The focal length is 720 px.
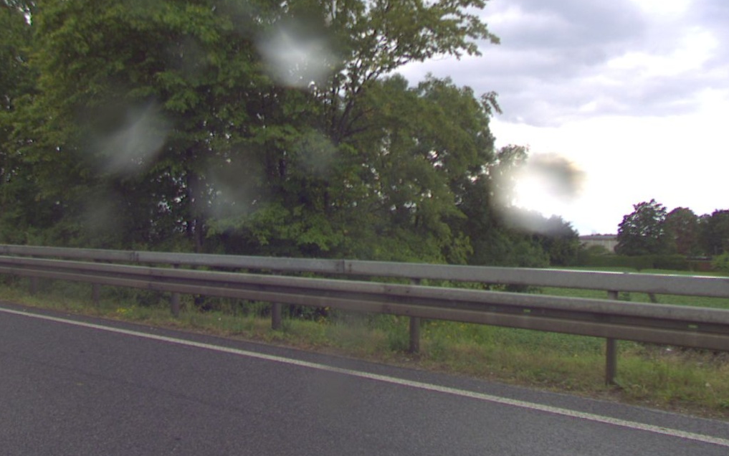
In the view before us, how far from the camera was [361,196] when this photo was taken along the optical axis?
1327 cm

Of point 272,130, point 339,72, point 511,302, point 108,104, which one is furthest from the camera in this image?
point 272,130

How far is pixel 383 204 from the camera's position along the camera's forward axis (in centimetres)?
1517

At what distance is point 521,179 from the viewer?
31913 mm

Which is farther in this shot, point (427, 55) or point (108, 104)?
point (427, 55)

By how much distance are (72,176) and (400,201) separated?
25.8 feet

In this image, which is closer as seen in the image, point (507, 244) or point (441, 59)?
point (441, 59)

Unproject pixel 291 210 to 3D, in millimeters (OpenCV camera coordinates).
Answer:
(-1488, -351, 14450)

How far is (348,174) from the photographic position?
13.1m

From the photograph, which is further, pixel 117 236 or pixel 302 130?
pixel 117 236

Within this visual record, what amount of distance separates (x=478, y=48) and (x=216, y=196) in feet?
22.8

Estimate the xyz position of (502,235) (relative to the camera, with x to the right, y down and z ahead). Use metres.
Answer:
(6.07, 0.29, 32.57)

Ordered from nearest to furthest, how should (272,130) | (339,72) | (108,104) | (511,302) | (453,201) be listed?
(511,302) < (108,104) < (339,72) < (272,130) < (453,201)

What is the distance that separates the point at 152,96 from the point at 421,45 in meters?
5.12

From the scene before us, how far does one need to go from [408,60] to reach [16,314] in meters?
9.04

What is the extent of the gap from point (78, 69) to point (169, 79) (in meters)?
2.08

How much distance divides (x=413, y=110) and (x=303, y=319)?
457 cm

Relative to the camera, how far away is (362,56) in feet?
46.6

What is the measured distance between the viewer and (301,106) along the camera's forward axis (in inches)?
516

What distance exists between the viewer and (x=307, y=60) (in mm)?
14469

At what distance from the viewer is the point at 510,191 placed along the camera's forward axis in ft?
100

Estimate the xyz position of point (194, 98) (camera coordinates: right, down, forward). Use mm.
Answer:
(-3010, -2241, 12420)

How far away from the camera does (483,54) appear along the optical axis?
50.2ft
